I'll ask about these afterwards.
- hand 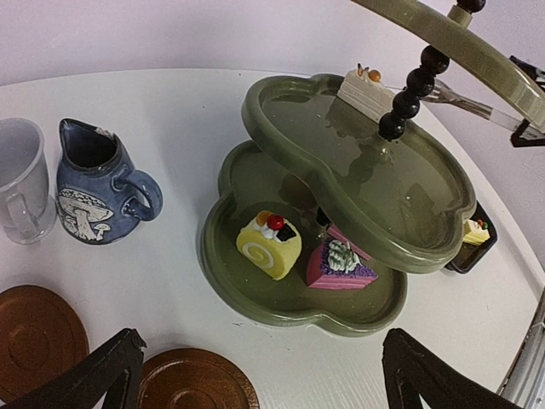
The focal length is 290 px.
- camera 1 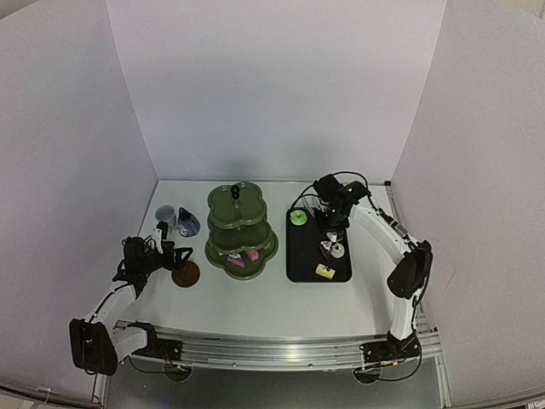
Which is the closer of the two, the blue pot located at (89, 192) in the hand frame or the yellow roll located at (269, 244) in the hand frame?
The blue pot is closer.
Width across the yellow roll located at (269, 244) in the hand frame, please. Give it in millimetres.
About 57 millimetres, judging by the image.
